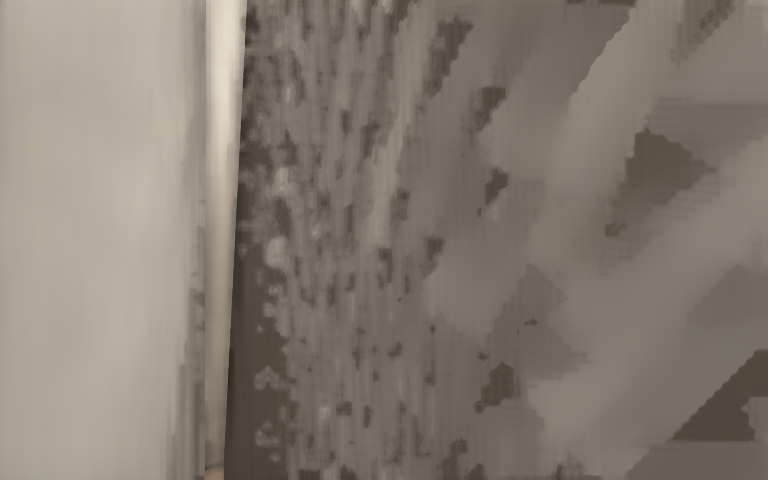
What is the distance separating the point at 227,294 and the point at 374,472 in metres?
1.291

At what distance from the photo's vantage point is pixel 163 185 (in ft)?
0.687

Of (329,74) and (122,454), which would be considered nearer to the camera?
(122,454)

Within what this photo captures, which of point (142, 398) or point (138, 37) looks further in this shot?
point (142, 398)

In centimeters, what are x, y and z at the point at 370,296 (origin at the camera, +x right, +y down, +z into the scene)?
(-0.7, 2.8, 14.1)

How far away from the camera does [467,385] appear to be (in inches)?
3.39

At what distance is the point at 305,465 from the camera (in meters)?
0.233

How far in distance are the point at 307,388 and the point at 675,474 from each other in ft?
0.755

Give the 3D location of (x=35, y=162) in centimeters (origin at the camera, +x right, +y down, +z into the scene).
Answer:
(-7.5, -1.7, 6.1)

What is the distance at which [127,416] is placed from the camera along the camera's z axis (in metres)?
0.131

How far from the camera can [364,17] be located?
152mm

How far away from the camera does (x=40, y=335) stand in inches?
2.53

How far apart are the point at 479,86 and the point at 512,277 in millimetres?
56

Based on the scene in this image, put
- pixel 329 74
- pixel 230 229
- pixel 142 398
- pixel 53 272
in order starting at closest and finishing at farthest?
pixel 53 272
pixel 142 398
pixel 329 74
pixel 230 229

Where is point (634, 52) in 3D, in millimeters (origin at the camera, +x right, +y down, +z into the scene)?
(47, -35, 53)

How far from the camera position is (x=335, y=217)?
0.603ft

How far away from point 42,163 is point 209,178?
1.085 metres

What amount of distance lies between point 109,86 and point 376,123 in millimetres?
101

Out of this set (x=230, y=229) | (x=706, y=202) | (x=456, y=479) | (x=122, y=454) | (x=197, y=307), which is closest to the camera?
(x=706, y=202)

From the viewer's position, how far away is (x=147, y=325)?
0.167 metres

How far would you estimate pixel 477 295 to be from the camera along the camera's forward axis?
84 millimetres

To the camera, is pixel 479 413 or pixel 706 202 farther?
pixel 479 413

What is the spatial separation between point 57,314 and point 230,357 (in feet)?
4.726
